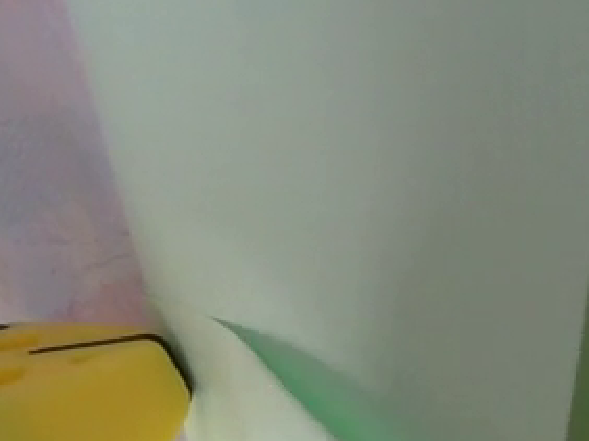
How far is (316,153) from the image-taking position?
0.10 m

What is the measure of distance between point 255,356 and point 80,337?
40 mm

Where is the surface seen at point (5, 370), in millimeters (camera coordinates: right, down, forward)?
(-47, 24, 136)

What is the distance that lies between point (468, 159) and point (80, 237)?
0.10m

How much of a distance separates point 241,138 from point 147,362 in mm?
51

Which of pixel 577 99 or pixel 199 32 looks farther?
pixel 199 32

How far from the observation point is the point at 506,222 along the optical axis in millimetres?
81

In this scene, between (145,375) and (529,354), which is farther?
(145,375)

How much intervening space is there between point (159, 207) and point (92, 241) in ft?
0.10

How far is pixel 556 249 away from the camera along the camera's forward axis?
0.256 ft

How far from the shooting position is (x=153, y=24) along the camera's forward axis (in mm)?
115

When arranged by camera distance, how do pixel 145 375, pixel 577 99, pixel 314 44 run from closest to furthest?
1. pixel 577 99
2. pixel 314 44
3. pixel 145 375

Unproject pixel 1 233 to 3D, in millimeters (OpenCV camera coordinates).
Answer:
(-68, 3, 196)

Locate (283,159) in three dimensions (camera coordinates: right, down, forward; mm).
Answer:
(-1, -8, 105)

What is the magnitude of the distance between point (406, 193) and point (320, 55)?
0.02 metres

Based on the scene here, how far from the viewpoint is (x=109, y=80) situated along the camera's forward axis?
13.0cm

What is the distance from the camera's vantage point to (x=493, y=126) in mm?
78

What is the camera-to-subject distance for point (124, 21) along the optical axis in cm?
12.0

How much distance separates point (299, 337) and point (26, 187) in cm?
8.3

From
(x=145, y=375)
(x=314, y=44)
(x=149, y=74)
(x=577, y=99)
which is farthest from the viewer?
(x=145, y=375)

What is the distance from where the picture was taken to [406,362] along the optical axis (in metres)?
0.10

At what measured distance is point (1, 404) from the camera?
0.12m

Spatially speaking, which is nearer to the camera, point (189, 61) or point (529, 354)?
point (529, 354)
